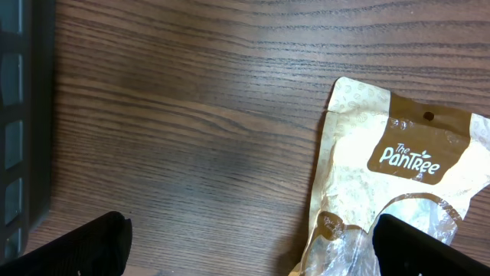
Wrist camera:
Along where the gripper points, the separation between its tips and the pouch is 3.7 inches.
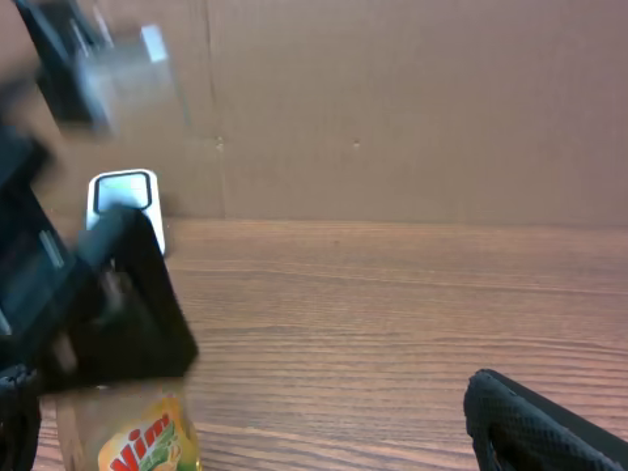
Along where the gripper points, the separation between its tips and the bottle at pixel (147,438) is 2.3 inches.
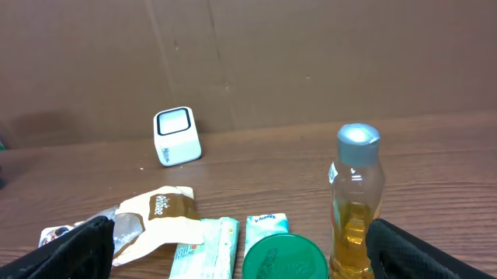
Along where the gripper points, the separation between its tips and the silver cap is 3.9 inches.
